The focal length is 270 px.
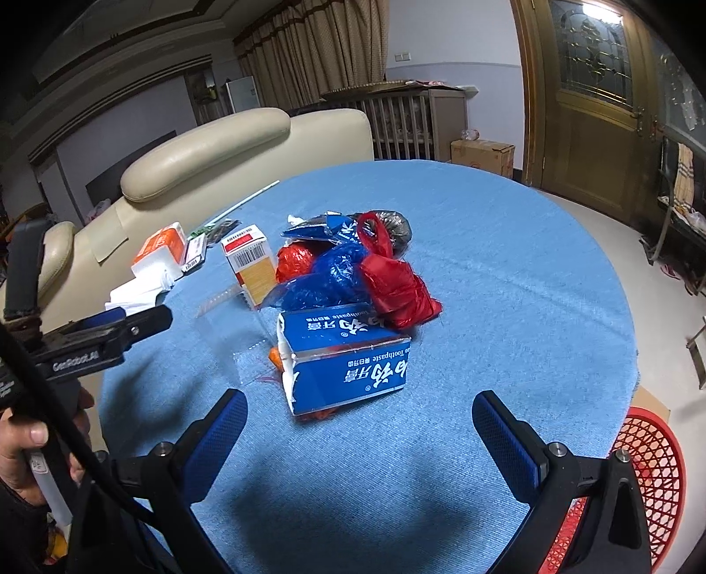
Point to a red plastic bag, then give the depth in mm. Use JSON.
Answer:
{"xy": [395, 283], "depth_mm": 170}

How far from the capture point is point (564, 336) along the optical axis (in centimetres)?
20.6

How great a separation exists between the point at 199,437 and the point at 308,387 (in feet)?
0.315

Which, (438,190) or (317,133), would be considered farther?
(317,133)

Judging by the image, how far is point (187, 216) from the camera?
582 mm

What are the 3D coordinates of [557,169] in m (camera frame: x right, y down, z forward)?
(1.727, -1.227, 1.627)

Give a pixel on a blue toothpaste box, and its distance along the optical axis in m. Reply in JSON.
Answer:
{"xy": [349, 358], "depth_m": 0.170}

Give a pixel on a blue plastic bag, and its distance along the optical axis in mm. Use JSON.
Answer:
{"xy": [329, 276], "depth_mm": 237}

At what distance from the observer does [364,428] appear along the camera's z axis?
0.187 metres

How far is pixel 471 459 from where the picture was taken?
15.5 centimetres

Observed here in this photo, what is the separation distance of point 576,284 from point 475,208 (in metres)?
0.224

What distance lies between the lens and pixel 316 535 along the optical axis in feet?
0.436

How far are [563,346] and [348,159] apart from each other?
91.1cm

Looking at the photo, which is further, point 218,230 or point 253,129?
point 253,129

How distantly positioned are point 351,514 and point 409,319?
14.4cm

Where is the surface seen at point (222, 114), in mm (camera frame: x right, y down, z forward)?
(-2154, -3153, 3099)

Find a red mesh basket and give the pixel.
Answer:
[649, 468]

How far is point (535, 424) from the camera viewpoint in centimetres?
15.9

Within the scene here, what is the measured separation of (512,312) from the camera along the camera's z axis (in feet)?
0.787

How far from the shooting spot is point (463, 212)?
40.2 centimetres
